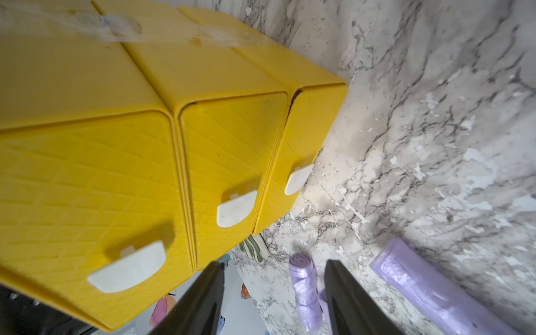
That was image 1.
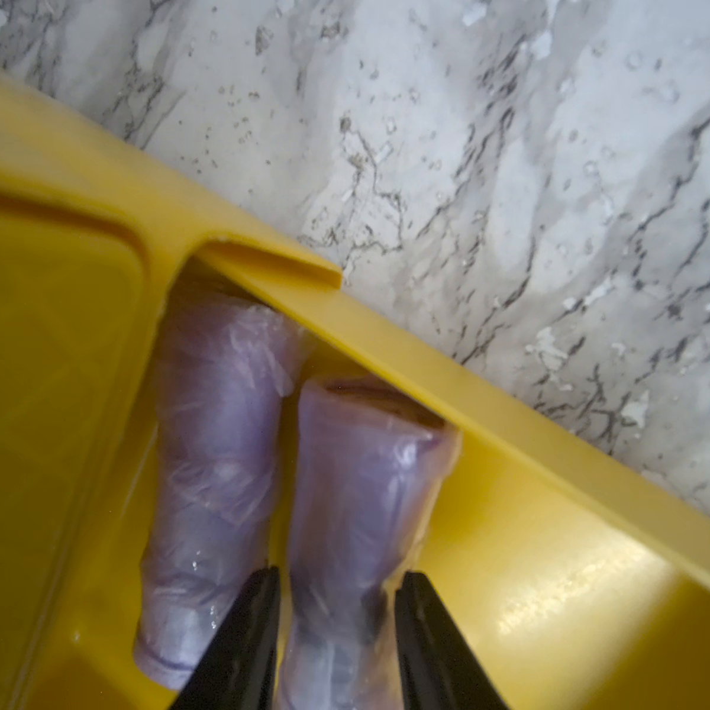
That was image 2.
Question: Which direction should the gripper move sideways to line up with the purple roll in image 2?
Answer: Left

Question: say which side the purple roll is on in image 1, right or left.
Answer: Right

